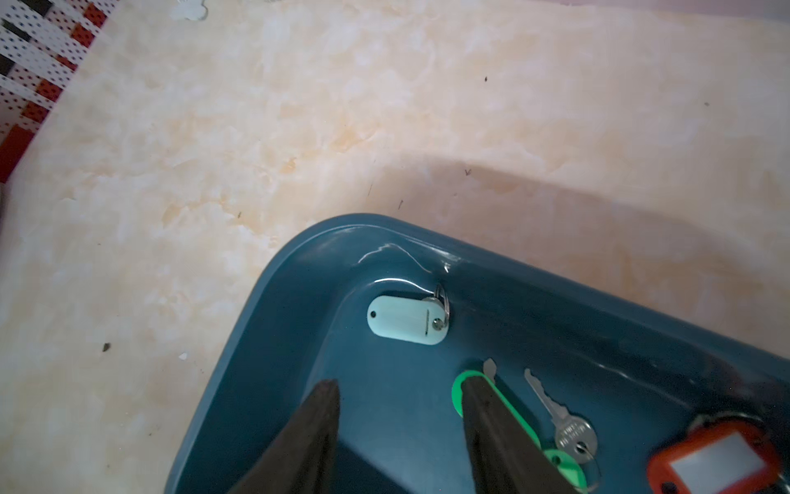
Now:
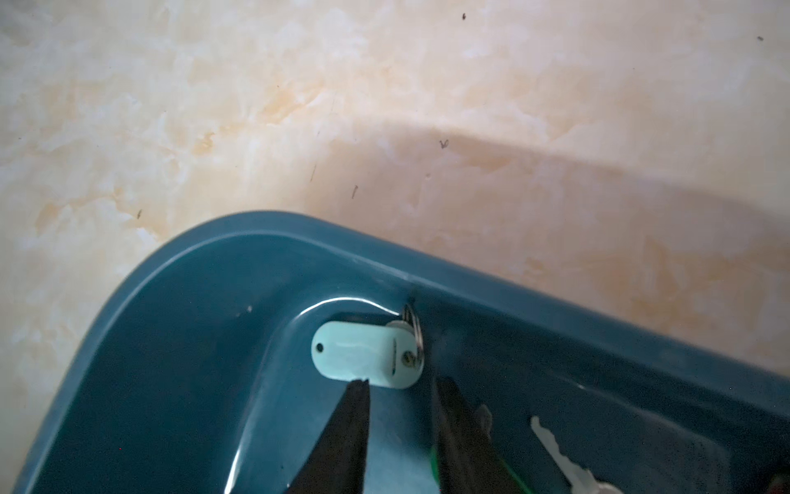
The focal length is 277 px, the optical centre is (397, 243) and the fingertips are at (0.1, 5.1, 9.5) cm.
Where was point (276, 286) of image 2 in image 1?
[351, 266]
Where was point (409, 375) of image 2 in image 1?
[437, 336]
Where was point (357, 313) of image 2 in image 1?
[399, 291]
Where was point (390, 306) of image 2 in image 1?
[425, 286]
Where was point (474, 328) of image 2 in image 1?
[488, 302]
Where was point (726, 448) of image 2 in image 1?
[663, 394]
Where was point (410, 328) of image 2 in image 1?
[440, 302]
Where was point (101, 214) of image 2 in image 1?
[210, 214]
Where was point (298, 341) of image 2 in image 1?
[357, 310]
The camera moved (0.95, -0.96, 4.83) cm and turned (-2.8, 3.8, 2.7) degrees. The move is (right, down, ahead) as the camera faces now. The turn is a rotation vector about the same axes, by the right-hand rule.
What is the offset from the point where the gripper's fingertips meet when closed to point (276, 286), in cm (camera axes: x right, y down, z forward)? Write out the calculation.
Same point in image 1: (351, 266)
Lens distortion: small
Without the rotation = (351, 266) rotated by (2.8, -3.8, -2.7) degrees = (333, 255)
Parallax in x = 333 − 276 = 57 px
Pixels from centre = 333 − 397 = -64 px
Depth = (focal length × move right − pixels from centre × move ahead) ÷ parallax = (277 × 0.95 − (-64) × 4.83) ÷ 57 = (263.15 − (-309.12)) ÷ 57 = 572.27 ÷ 57 = 10.0 cm
Right of the camera = (x − centre x) × depth ÷ focal length = (276 − 397) × 10.0 ÷ 277 = -4.4 cm
Down from the camera = (y − centre y) × depth ÷ focal length = (286 − 243) × 10.0 ÷ 277 = 1.6 cm
Offset = (right, down, depth) − fingertips = (-4.4, 1.6, 10.0) − (0.1, 5.1, 9.5) = (-4.5, -3.5, 0.5) cm
Between the fingers? no
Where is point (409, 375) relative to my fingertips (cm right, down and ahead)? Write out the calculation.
Same point in image 1: (437, 336)
Lens distortion: small
Without the rotation = (437, 336) rotated by (2.8, -3.8, -2.7) degrees = (422, 319)
Parallax in y = 319 − 375 = -56 px
Pixels from centre = 319 − 243 = 76 px
Depth = (focal length × move down − pixels from centre × move ahead) ÷ parallax = (277 × (-0.96) − 76 × 4.83) ÷ (-56) = (-265.92 − 367.08) ÷ (-56) = -633 ÷ (-56) = 11.3 cm
Right of the camera ≈ 0.5 cm
Down from the camera ≈ 5.0 cm
Offset = (right, down, depth) − fingertips = (0.5, 5.0, 11.3) − (0.1, 5.1, 9.5) = (0.4, -0.1, 1.8) cm
Between the fingers? no
